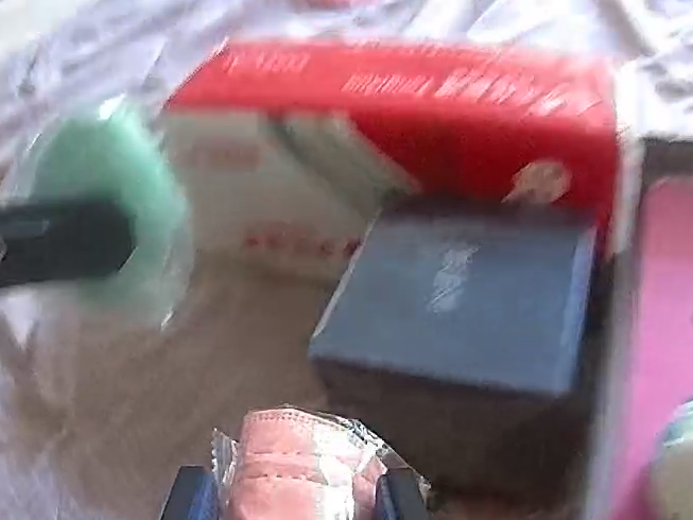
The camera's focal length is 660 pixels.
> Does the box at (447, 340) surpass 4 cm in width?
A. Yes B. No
A
